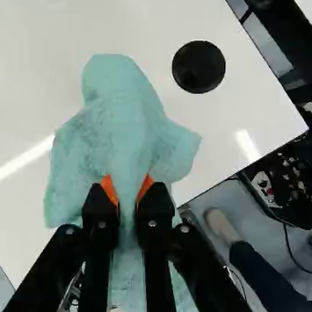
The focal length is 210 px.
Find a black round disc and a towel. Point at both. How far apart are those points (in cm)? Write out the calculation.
Black round disc: at (199, 66), depth ≈ 35.0 cm
Towel: at (125, 127), depth ≈ 15.3 cm
Offset in the image plane ≈ 16.6 cm
Depth offset = 35.0 - 15.3 = 19.7 cm
Distance = sqrt(offset in the image plane^2 + depth offset^2) = sqrt(16.6^2 + 19.7^2) = 25.8 cm
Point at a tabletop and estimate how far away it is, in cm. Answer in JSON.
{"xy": [6, 70], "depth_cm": 37.7}
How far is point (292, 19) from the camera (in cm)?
34.3
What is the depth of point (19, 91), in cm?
37.6
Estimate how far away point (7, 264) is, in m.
0.385
